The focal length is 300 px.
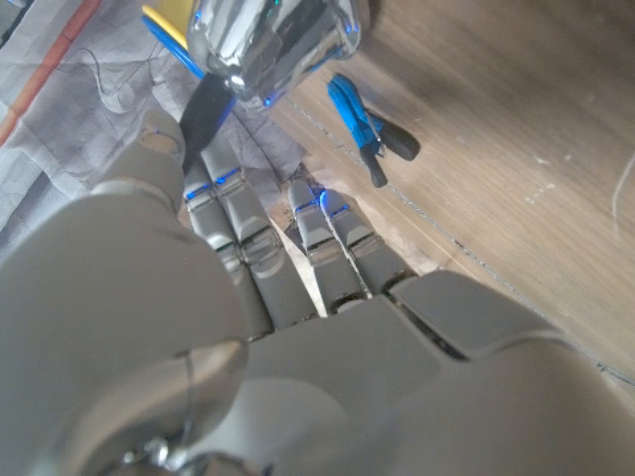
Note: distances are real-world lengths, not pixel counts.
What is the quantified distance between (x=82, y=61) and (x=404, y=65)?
853 millimetres

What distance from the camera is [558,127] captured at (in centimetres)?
10.8

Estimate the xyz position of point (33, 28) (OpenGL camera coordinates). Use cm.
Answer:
(-68.5, 46.5, -67.4)

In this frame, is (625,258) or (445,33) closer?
(445,33)

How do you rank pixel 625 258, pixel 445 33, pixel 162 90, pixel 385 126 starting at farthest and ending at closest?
pixel 162 90 > pixel 385 126 > pixel 625 258 > pixel 445 33

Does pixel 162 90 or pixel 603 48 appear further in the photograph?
pixel 162 90

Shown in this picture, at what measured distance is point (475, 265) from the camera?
36.6cm

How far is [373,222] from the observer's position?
61.3 centimetres

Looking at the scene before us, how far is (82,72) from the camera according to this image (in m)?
0.67

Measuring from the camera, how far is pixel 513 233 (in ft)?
0.69

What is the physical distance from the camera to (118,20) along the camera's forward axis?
26.09 inches

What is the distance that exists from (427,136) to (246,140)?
533 mm

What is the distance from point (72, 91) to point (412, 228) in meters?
0.81

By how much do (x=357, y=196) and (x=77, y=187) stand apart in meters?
0.66

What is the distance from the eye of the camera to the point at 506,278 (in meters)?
0.32

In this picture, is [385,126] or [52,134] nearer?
[385,126]

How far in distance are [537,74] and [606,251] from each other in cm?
10.1

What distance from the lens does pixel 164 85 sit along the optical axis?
650 millimetres

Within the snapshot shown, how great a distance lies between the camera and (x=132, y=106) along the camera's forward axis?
657mm

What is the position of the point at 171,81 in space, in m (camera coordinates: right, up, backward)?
(-0.330, 0.323, -0.649)

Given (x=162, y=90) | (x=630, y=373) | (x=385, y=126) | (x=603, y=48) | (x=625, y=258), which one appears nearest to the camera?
(x=603, y=48)

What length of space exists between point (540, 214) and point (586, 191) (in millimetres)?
43

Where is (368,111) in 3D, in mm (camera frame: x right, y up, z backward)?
(35, 81, -212)
